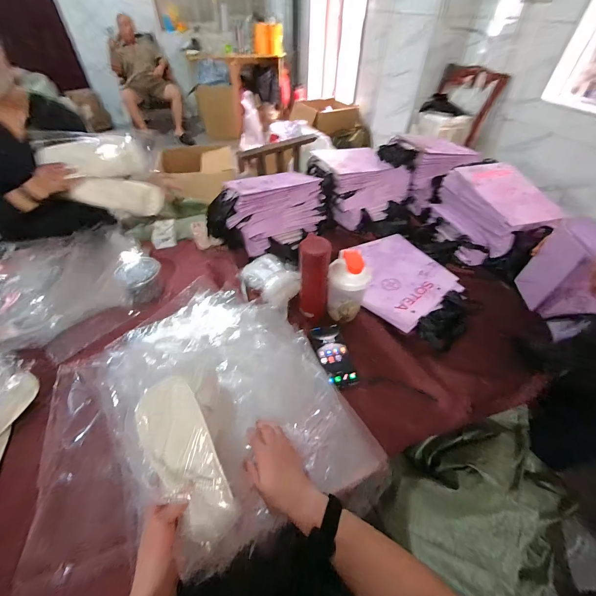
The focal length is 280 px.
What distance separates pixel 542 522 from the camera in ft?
3.005

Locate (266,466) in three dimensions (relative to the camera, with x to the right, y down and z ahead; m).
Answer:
(-0.051, 0.270, 0.456)

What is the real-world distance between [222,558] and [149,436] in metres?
0.211

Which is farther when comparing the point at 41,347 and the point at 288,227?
the point at 288,227

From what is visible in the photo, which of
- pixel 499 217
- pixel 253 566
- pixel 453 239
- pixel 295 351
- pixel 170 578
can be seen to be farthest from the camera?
pixel 453 239

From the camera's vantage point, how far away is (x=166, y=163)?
2.041 meters

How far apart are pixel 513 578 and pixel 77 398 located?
1.314 meters

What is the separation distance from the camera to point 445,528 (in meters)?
0.931

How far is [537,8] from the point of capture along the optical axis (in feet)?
5.097

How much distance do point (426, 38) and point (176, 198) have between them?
2224 millimetres

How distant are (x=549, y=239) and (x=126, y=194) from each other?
1263 millimetres

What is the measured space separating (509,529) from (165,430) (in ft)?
3.685

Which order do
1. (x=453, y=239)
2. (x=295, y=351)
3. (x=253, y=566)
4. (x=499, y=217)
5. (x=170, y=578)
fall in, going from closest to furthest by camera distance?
(x=170, y=578), (x=253, y=566), (x=295, y=351), (x=499, y=217), (x=453, y=239)

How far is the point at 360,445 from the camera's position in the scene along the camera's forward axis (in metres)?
0.526

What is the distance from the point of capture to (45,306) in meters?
0.735

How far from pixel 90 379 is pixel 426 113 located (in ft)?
7.611

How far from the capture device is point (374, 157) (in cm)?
107.1

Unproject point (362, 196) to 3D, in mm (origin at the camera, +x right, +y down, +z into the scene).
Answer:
(227, -358, 1003)

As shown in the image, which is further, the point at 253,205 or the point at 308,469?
the point at 253,205

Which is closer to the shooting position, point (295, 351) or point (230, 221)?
point (295, 351)

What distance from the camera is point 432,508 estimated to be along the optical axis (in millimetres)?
948

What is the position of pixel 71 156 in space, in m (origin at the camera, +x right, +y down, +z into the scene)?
(-0.684, -0.428, 0.859)

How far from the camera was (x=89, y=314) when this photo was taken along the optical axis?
78.2cm
